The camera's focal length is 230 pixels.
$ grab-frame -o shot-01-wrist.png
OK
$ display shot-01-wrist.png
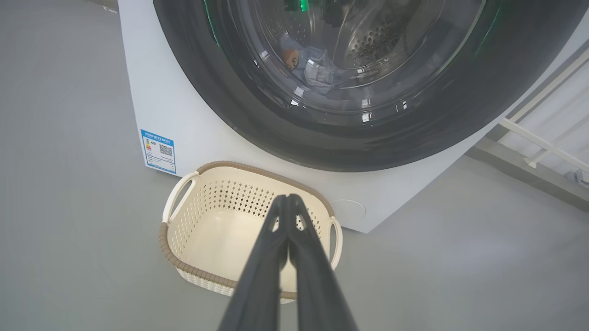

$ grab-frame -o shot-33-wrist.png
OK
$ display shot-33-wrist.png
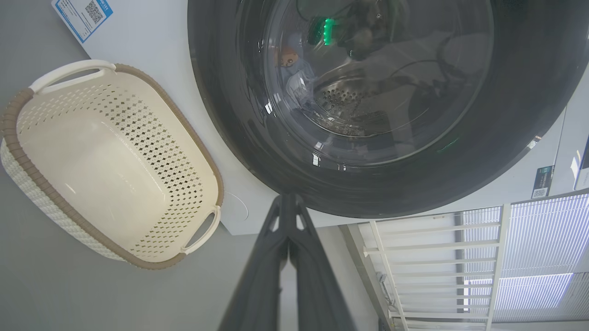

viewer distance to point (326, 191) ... 14.8in
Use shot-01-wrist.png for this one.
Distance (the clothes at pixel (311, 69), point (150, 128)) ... 12.0in
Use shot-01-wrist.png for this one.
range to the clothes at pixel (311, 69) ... 14.8in
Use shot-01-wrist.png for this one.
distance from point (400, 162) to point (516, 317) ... 23.7in
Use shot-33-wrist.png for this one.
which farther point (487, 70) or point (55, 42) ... Point (55, 42)
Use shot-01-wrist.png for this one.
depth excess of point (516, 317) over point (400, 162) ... 7.5in
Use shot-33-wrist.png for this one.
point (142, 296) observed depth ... 14.5in
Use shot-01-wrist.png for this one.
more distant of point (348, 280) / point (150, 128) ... Point (348, 280)
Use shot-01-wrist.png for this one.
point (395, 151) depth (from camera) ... 13.1in
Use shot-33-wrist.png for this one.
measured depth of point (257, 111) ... 13.2in
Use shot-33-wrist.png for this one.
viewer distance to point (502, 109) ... 10.4in
